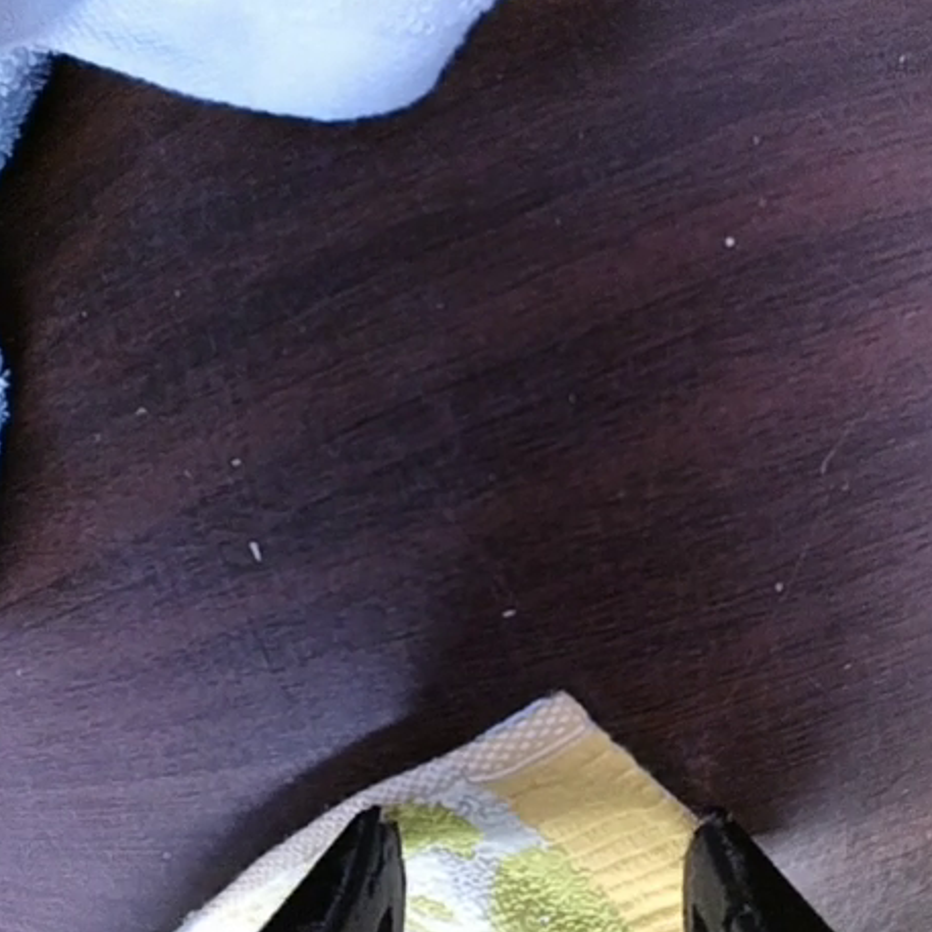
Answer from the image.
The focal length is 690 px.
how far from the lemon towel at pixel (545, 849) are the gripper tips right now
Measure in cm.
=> 0.4
